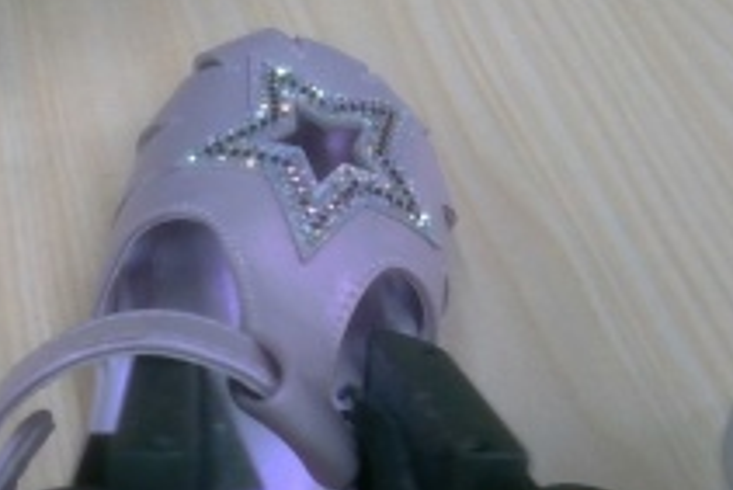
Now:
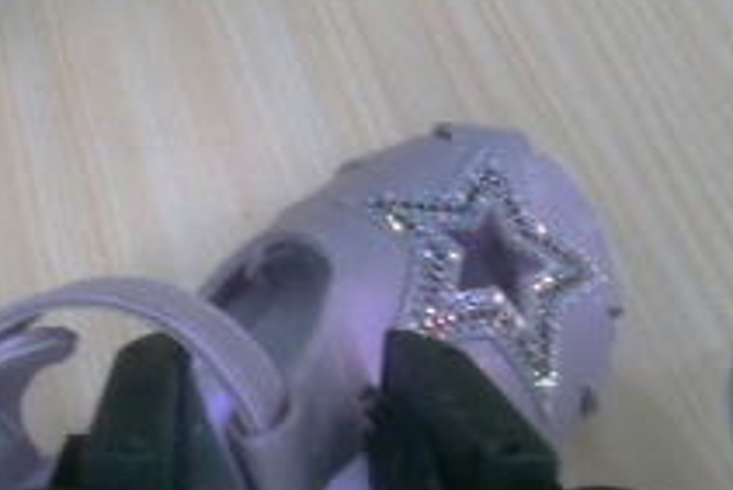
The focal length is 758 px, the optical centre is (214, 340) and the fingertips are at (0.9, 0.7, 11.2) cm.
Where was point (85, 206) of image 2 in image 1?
[60, 253]
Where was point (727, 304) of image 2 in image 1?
[722, 360]
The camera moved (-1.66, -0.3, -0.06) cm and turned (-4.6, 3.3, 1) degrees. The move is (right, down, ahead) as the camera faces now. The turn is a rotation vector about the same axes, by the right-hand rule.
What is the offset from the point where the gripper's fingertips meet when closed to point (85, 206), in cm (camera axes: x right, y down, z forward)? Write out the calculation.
Same point in image 1: (60, 253)
Lens distortion: small
With the camera's turn undone = (60, 253) rotated by (4.6, -3.3, -1) degrees = (10, 192)
Disparity in x = 10 - 85 = -75 px
Pixels from centre = 10 - 214 = -204 px
Depth = (focal length * move right - pixels from centre * move ahead) / disparity = (758 * (-1.66) - (-204) * (-0.06)) / (-75) = (-1258.28 - 12.24) / (-75) = -1270.52 / (-75) = 16.9 cm
Right of the camera = (x - centre x) * depth / focal length = (85 - 214) * 16.9 / 758 = -2.9 cm
Down from the camera = (y - centre y) * depth / focal length = (206 - 340) * 16.9 / 758 = -3.0 cm
From the fingertips = (right, down, depth) - fingertips = (-2.9, -3.0, 16.9) - (0.9, 0.7, 11.2) = (-3.8, -3.7, 5.7) cm
Between the fingers? no
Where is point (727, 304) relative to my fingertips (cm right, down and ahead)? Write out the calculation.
Same point in image 1: (722, 360)
Lens distortion: small
With the camera's turn undone = (722, 360) rotated by (4.6, -3.3, -1) degrees = (661, 291)
Disparity in x = 661 - 727 = -66 px
Pixels from centre = 661 - 214 = 447 px
Depth = (focal length * move right - pixels from centre * move ahead) / disparity = (758 * (-1.66) - 447 * (-0.06)) / (-66) = (-1258.28 - (-26.82)) / (-66) = -1231.46 / (-66) = 18.7 cm
Right of the camera = (x - centre x) * depth / focal length = (727 - 214) * 18.7 / 758 = 12.7 cm
Down from the camera = (y - centre y) * depth / focal length = (304 - 340) * 18.7 / 758 = -0.9 cm
From the fingertips = (right, down, depth) - fingertips = (12.7, -0.9, 18.7) - (0.9, 0.7, 11.2) = (11.8, -1.6, 7.5) cm
Between the fingers? no
